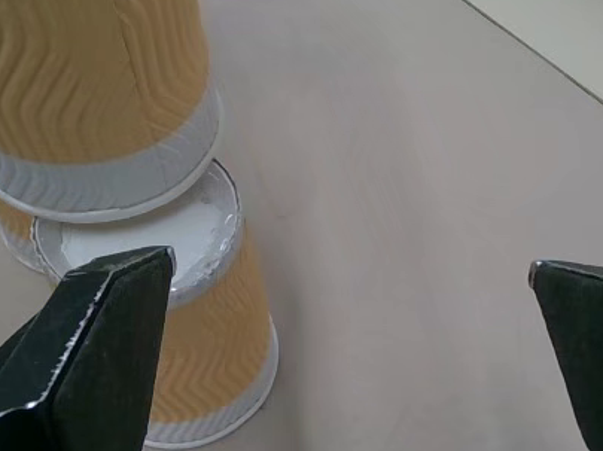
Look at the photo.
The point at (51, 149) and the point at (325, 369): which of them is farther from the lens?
the point at (325, 369)
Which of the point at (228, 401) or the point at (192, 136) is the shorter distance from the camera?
the point at (192, 136)
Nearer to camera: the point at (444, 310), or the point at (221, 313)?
the point at (221, 313)
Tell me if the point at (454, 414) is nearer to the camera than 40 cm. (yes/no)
yes
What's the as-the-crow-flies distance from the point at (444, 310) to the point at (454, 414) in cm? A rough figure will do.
about 4 cm
